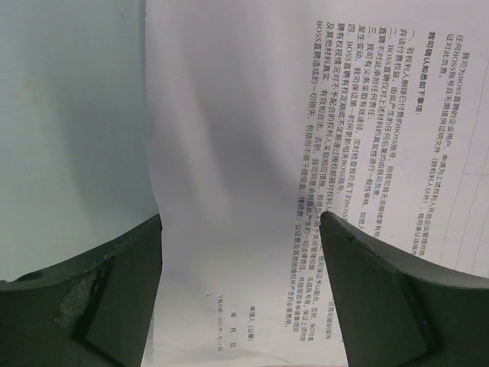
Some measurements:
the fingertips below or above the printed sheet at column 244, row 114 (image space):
Below.
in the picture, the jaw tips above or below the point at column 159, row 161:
Below.
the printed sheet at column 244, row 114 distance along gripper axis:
1.2 inches.
